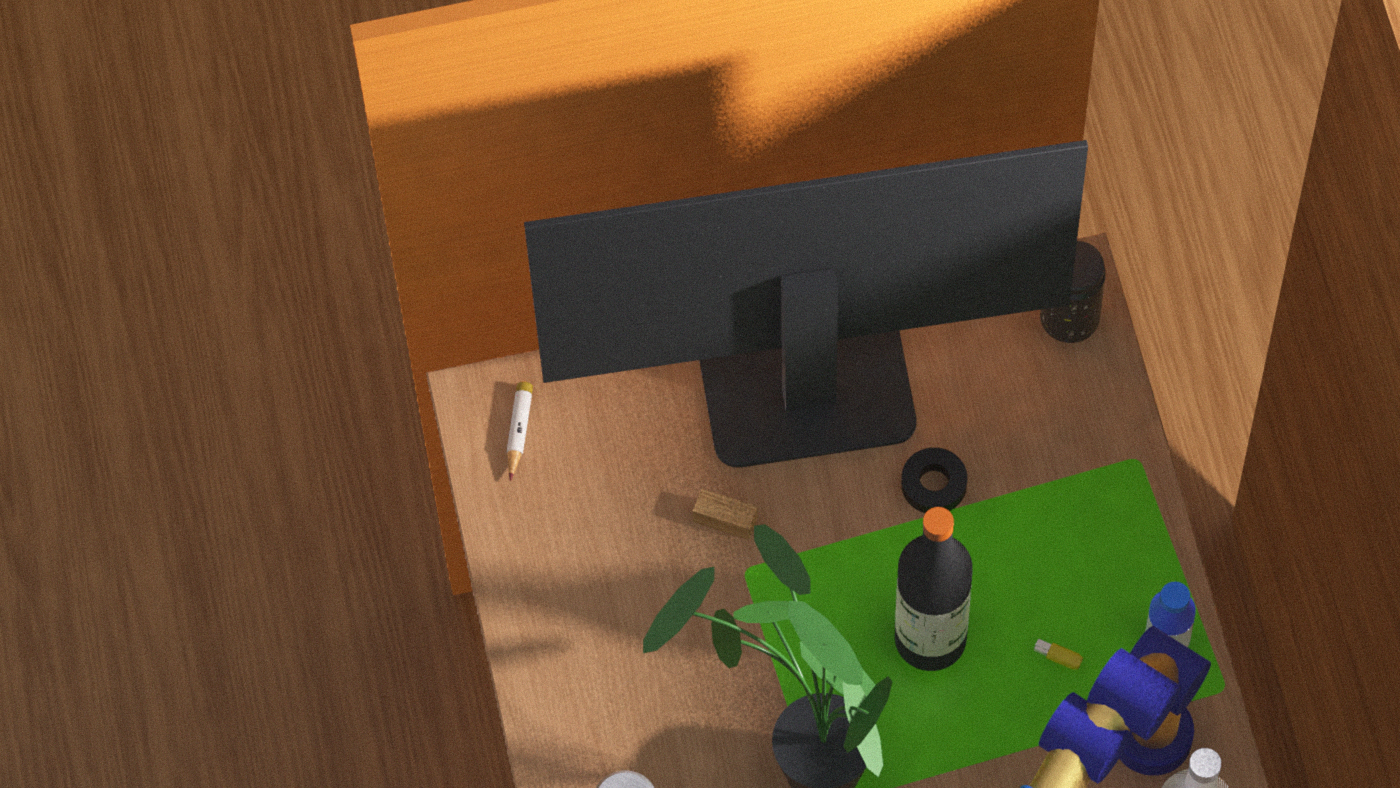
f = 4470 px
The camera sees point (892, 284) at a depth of 4.6 m.
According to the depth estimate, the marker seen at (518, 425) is 4.8 m from the camera.
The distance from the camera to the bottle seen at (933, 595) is 4.5 m.
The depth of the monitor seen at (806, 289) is 4.6 m.
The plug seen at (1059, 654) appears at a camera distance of 4.7 m.
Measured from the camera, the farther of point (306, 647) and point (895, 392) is point (306, 647).
